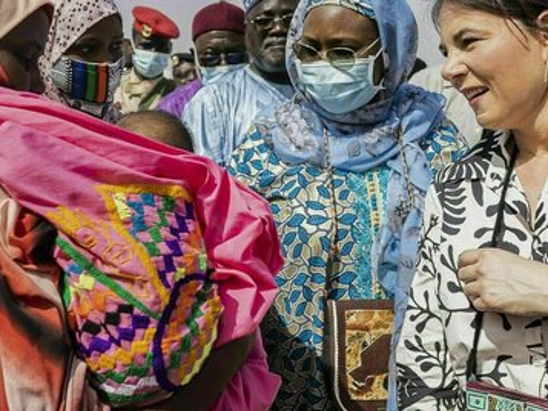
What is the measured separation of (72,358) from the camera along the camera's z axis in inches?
61.1

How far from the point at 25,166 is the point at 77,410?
46 centimetres

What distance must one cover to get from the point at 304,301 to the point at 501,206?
89cm

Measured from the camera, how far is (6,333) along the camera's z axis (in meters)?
1.50

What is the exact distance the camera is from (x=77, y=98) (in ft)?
9.57

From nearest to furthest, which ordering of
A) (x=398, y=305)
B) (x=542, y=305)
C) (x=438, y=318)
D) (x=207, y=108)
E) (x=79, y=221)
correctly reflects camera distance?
1. (x=79, y=221)
2. (x=542, y=305)
3. (x=438, y=318)
4. (x=398, y=305)
5. (x=207, y=108)

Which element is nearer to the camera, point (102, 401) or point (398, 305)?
point (102, 401)

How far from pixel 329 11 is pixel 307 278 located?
98cm

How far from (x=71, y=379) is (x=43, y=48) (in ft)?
2.52

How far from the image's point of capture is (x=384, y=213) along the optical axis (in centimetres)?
288

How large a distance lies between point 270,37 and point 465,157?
2.99 metres

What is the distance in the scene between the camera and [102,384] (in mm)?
1564

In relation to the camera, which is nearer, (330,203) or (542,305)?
(542,305)

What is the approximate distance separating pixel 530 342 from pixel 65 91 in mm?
1819

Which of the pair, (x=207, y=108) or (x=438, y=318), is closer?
(x=438, y=318)

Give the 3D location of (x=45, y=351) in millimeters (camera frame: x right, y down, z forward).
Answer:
(-423, 271, 1508)

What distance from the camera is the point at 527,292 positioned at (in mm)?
1823

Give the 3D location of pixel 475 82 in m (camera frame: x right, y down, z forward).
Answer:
(0.49, -0.30, 2.03)

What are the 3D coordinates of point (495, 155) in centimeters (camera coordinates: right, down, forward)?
(58, -13, 218)

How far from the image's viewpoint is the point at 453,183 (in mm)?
2218

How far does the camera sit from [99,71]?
2.96m

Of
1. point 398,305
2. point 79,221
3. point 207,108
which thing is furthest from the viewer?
point 207,108

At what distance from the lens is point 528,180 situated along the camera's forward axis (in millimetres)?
2109
